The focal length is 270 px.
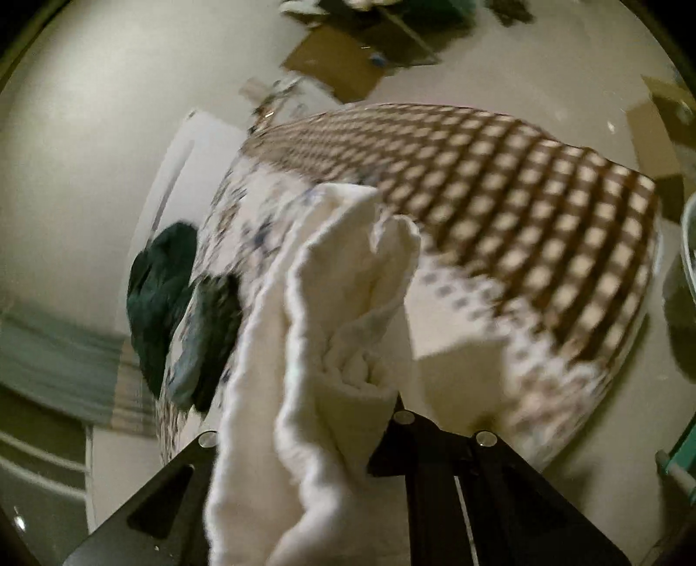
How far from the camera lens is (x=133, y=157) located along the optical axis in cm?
130.4

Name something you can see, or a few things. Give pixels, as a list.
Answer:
- pants (339,305)

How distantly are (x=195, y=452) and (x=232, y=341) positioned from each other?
0.473 meters

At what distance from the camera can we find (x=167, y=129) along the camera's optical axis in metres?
1.332

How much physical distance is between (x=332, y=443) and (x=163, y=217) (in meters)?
2.229

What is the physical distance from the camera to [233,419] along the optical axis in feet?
0.219

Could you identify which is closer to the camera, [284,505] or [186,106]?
[284,505]

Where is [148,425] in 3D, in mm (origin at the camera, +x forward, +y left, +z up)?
(1530, 1564, -1016)

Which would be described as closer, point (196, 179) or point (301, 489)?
point (301, 489)

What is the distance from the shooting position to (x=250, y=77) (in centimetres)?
135.0

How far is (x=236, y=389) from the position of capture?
7.4cm

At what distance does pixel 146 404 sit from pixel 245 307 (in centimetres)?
204.4

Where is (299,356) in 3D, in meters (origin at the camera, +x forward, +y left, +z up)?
(0.074, 0.013, -0.017)

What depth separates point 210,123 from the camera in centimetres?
146.3

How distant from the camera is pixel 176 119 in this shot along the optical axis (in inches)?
52.16

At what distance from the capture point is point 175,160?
1494 mm

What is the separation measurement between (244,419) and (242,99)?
2147 mm
